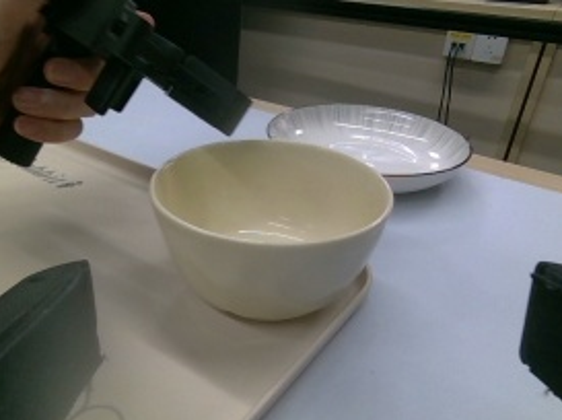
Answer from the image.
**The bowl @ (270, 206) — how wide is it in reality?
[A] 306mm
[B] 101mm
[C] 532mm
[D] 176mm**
B

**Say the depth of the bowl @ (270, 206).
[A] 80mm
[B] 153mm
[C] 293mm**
C

